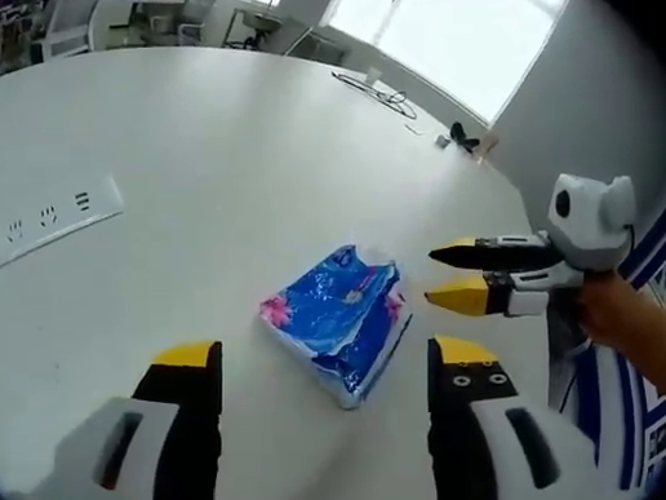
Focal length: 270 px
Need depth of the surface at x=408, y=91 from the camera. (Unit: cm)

about 181.6 cm

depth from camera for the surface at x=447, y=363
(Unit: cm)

about 8.8 cm

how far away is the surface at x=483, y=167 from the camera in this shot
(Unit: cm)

about 111.5 cm

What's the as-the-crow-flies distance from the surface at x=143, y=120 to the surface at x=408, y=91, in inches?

about 81.1 in

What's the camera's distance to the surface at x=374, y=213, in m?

about 0.381 m

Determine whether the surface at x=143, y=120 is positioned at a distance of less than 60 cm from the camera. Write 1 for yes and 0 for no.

1

